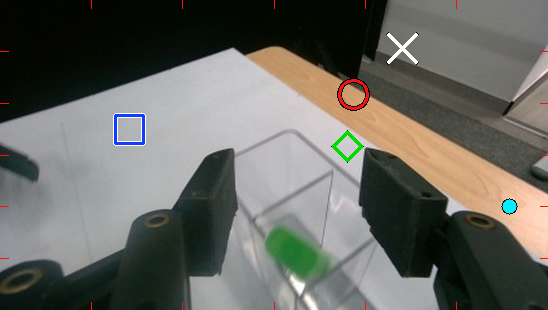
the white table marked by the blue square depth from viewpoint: 363 mm.
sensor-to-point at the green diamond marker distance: 327 mm.
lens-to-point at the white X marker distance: 1741 mm.
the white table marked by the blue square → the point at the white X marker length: 1810 mm.
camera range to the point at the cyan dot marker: 269 mm.
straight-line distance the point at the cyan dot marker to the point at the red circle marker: 238 mm.
